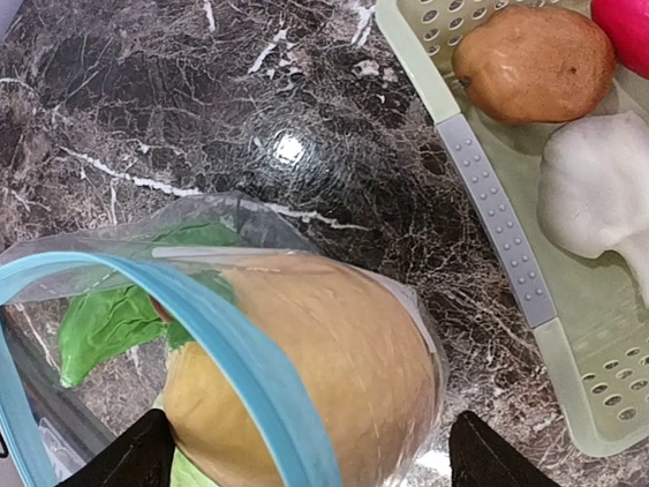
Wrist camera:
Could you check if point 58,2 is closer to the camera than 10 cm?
No.
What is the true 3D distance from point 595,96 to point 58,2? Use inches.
19.8 in.
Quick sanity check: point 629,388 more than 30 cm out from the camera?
No.
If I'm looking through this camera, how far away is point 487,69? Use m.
0.159 m.
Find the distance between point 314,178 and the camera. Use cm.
23.1 cm.
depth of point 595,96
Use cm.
14.9 cm.
